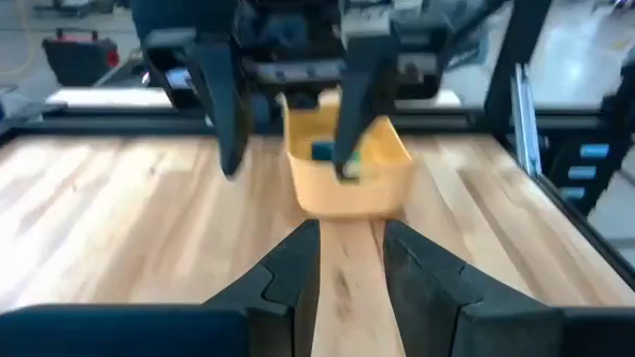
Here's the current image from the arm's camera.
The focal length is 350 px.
closest to lens, pixel [346, 268] or pixel [603, 209] - Pixel [346, 268].
true distance pixel [369, 333] to pixel [125, 147] - 42cm.
est. distance pixel [346, 268] to pixel [603, 209] - 192cm.
camera-to-pixel [603, 222] distance - 159cm.
